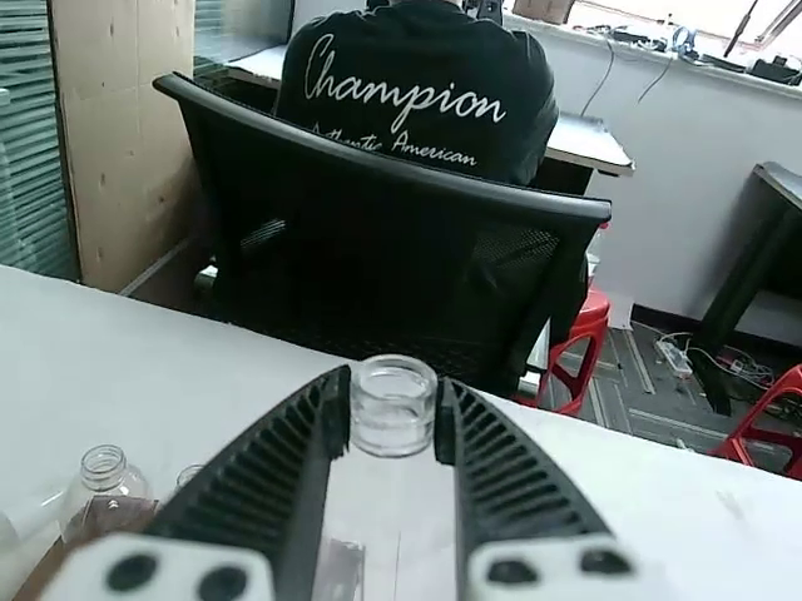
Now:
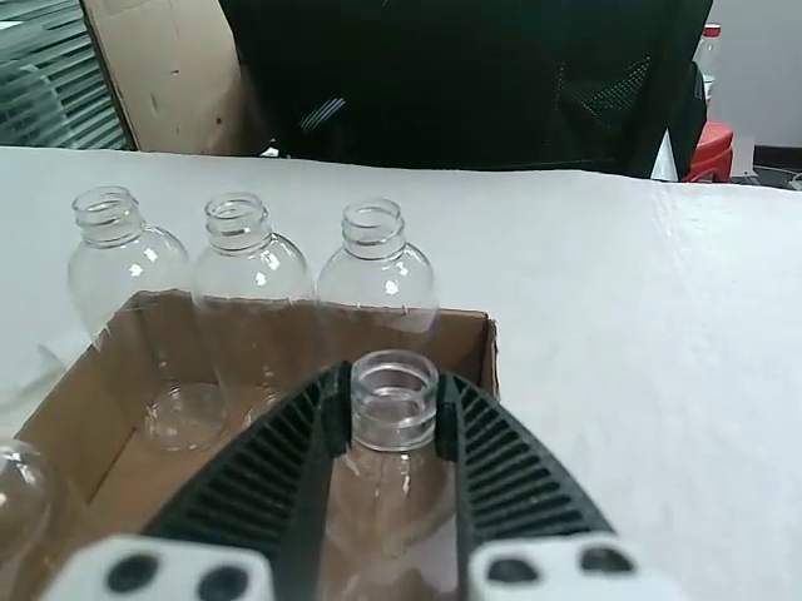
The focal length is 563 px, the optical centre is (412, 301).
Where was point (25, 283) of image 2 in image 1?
out of view
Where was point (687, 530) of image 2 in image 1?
out of view
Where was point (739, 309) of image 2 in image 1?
hidden
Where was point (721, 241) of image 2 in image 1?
hidden
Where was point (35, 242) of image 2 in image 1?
out of view
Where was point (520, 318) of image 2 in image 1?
[376, 575]
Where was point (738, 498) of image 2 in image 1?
out of view
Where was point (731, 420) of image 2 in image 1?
out of view
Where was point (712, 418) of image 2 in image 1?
out of view
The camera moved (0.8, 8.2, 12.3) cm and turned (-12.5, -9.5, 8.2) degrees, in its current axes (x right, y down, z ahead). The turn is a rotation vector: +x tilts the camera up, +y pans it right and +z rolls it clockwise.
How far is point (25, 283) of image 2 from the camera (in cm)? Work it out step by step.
Same point in image 1: out of view, so can't triangulate
Depth by eye ≈ 32.9 cm
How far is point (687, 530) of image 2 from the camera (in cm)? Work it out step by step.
Same point in image 1: out of view, so can't triangulate
Depth by eye ≈ 19.7 cm
